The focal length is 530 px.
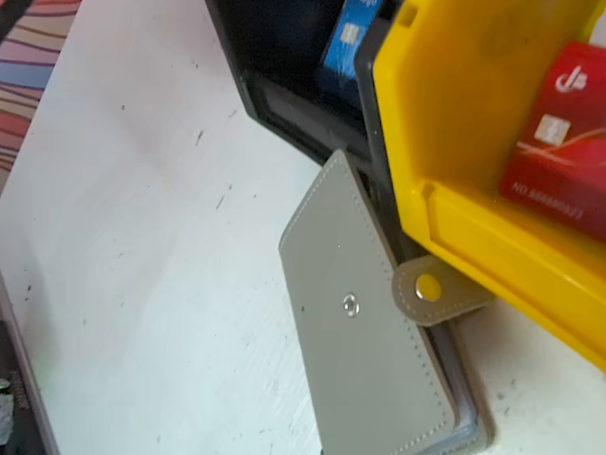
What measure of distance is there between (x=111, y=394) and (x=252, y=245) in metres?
0.153

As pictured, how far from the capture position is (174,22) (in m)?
0.429

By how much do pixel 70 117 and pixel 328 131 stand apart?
1.315 feet

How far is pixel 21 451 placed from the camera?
0.434m

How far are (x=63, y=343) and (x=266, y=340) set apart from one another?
0.782 ft

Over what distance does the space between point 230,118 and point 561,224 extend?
0.759ft

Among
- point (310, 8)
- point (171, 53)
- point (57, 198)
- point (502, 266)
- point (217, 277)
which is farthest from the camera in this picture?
point (57, 198)

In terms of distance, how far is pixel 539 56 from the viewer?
6.69 inches

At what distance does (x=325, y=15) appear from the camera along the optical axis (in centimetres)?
26.0

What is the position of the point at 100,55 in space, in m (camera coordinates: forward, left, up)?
(0.521, 0.183, 0.152)

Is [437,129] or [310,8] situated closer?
[437,129]

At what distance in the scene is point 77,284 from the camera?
17.76 inches

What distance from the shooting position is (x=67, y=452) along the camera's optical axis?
406 mm

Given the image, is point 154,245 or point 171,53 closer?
point 154,245

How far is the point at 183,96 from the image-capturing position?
15.48 inches

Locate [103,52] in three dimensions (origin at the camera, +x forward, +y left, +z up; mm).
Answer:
(519, 181, 155)

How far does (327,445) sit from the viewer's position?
21.0cm

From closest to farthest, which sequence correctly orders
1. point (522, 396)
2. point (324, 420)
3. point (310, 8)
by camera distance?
point (522, 396), point (324, 420), point (310, 8)

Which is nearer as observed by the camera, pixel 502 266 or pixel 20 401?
pixel 502 266

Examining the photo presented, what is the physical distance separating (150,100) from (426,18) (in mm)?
328

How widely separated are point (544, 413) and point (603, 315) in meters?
0.058

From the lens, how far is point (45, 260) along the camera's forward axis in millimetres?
511

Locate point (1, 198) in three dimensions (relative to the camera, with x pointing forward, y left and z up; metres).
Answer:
(0.637, 0.322, 0.033)
